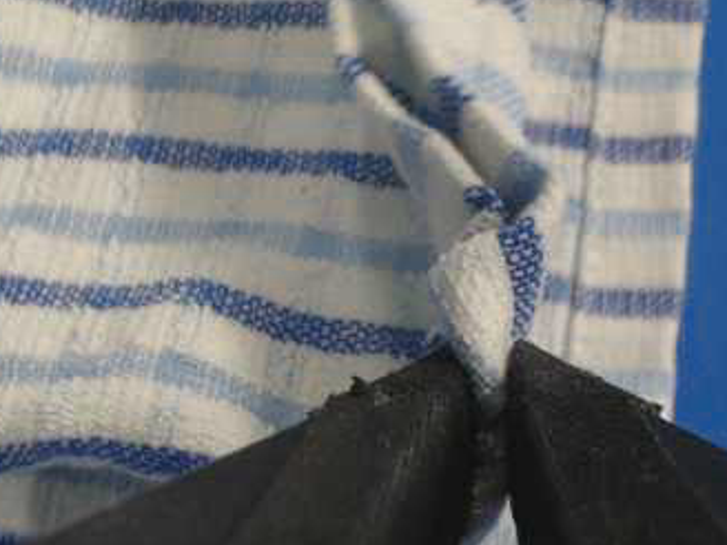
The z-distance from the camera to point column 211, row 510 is 10cm.
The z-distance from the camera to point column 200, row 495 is 11cm.
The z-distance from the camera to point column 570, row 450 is 12cm.
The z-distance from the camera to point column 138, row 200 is 22cm.
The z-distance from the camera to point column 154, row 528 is 10cm.
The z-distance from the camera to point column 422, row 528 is 12cm.
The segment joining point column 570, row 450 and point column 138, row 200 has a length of 12cm.
